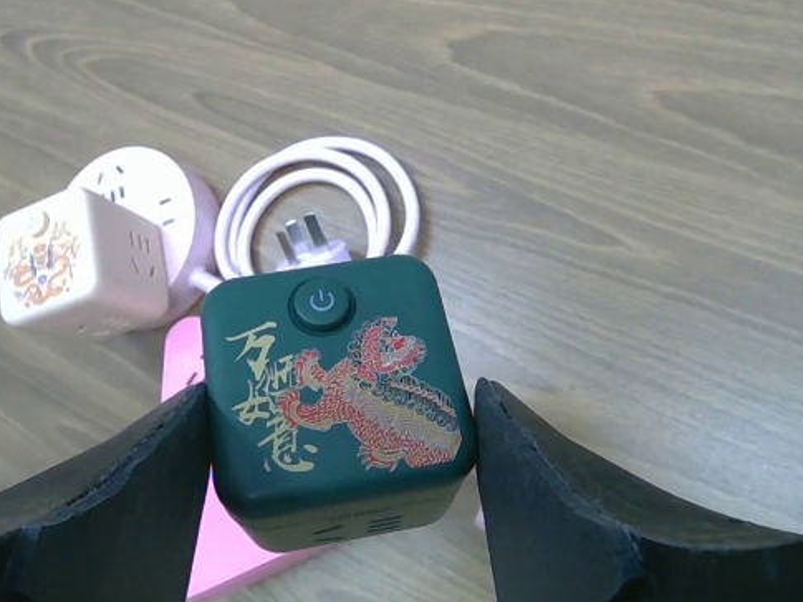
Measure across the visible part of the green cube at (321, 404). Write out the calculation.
Physical size ≈ 5.4 cm
Edge pixels: (211, 425), (460, 378)
Apparent size = √((460 - 211)² + (425 - 378)²) = 253 px
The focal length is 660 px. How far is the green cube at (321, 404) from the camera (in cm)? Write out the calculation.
Distance from the camera = focal length × physical size / apparent size = 660 × 5.4 / 253 = 14.1 cm
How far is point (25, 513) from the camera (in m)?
0.080
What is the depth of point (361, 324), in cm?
14.8
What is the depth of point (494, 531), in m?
0.126
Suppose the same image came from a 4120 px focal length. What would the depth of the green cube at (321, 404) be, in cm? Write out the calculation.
Distance from the camera = focal length × physical size / apparent size = 4120 × 5.4 / 253 = 87.9 cm
